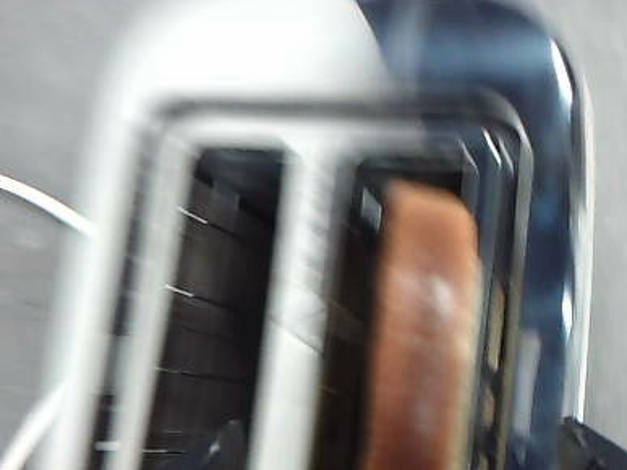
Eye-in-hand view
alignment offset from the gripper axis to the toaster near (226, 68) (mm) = left 57, up 57
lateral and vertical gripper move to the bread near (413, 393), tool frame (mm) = right 4, down 21
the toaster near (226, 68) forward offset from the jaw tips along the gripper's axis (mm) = 135
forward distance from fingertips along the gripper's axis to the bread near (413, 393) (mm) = 60
